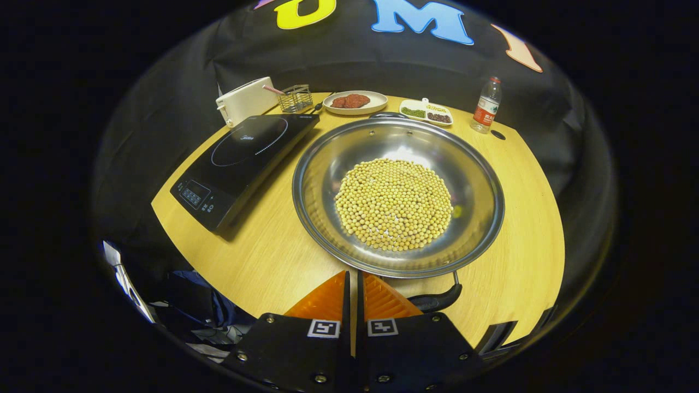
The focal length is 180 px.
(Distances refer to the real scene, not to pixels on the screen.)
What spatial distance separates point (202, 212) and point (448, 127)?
61.6cm

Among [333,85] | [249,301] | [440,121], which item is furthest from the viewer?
[333,85]

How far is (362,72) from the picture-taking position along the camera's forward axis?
1.626 feet

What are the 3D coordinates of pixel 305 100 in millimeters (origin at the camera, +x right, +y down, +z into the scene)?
(-150, -377, 481)

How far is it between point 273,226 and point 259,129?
277 mm

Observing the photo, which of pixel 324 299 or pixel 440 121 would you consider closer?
pixel 324 299

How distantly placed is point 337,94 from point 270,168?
1.487 feet

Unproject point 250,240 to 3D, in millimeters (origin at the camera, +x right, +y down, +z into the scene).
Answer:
(-152, 70, 231)

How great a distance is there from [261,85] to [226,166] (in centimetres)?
42.8

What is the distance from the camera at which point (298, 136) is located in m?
0.318

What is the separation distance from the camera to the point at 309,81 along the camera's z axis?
58.2cm

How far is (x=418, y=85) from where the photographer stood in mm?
475

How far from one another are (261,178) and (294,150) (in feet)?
0.425

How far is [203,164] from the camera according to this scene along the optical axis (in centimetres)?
28.1

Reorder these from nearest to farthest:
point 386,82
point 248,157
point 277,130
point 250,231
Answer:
point 250,231 < point 248,157 < point 277,130 < point 386,82

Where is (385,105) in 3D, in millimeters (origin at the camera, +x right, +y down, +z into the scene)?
(107, -335, 460)

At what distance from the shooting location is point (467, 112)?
480mm

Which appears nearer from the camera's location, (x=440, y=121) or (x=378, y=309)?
(x=378, y=309)

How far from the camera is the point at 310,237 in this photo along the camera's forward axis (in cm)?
23.4

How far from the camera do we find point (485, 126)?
36.5 cm

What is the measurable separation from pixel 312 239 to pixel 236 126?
43.0cm

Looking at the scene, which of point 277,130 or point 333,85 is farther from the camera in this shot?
point 333,85

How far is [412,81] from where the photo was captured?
468mm
